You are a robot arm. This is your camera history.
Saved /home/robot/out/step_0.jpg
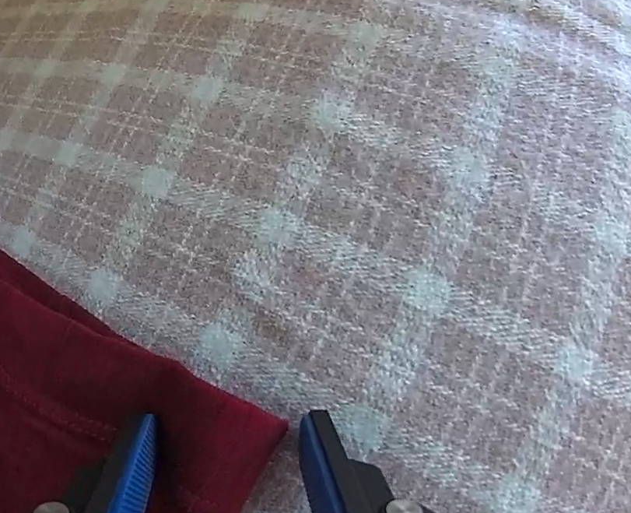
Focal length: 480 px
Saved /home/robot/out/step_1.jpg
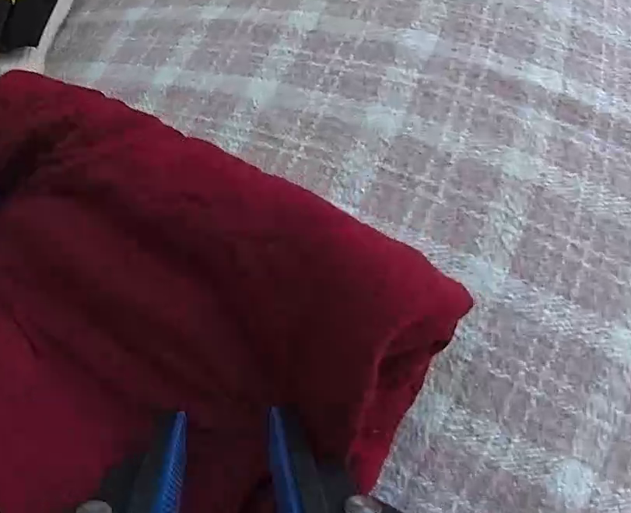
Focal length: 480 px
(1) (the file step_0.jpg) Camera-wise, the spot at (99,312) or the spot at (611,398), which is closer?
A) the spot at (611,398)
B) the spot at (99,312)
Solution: A) the spot at (611,398)
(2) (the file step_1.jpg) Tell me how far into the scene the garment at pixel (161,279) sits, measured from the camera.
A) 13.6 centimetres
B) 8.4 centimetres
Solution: A) 13.6 centimetres
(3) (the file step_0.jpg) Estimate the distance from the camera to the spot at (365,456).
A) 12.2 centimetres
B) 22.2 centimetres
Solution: A) 12.2 centimetres
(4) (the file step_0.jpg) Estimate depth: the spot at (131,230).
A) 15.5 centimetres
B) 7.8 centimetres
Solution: A) 15.5 centimetres
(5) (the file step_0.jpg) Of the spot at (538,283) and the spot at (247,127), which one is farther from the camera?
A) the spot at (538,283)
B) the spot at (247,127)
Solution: B) the spot at (247,127)
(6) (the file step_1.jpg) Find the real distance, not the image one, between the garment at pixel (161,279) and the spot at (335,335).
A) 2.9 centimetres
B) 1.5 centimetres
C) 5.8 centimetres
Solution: C) 5.8 centimetres
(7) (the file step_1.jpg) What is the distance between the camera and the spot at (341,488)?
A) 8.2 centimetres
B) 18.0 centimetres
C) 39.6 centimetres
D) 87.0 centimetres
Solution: A) 8.2 centimetres
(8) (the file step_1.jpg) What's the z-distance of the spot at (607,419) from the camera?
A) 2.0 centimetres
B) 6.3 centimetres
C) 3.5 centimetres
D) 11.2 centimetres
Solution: D) 11.2 centimetres
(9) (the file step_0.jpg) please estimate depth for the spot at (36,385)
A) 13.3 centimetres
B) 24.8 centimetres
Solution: A) 13.3 centimetres
